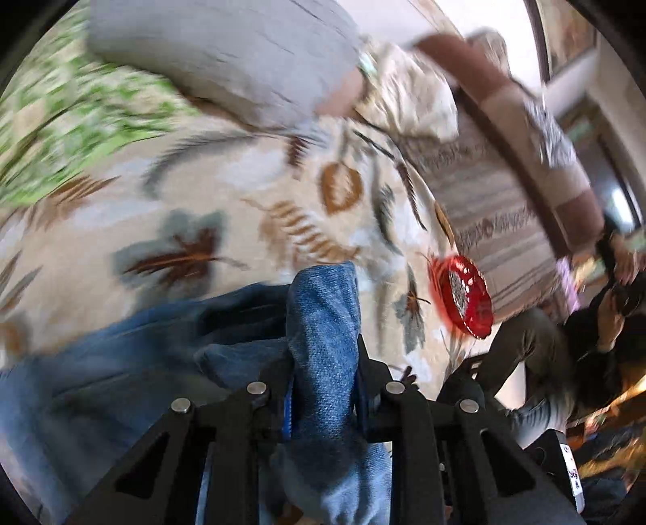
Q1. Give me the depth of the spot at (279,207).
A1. about 34.5 cm

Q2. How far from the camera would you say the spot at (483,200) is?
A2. about 58.4 cm

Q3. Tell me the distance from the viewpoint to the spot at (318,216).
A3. about 38.3 cm

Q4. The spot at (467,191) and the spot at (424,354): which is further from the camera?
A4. the spot at (467,191)

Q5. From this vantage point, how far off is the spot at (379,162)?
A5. about 58.3 cm

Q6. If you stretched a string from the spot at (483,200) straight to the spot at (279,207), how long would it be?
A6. about 59.5 cm

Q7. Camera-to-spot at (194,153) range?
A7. about 29.7 cm

